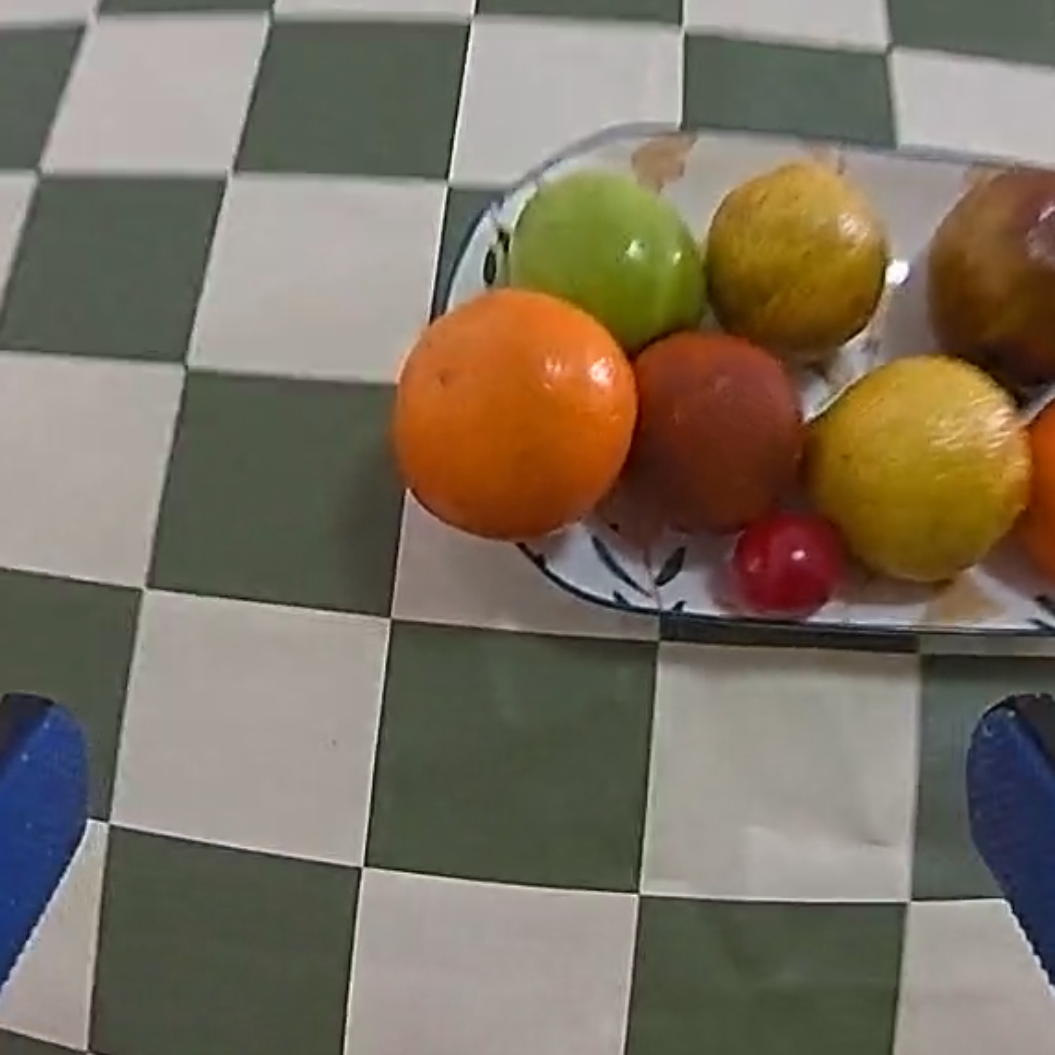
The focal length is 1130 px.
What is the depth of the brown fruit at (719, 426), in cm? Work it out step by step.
True size ≈ 5.3 cm
Edge pixels: (711, 534), (726, 333)
Apparent size = √((726 - 711)² + (534 - 333)²) = 202 px
Depth = focal length · true size / apparent size = 1130 · 5.3 / 202 = 29.6 cm
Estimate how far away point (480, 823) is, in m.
0.30
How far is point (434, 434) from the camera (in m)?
0.27
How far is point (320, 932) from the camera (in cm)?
29.1
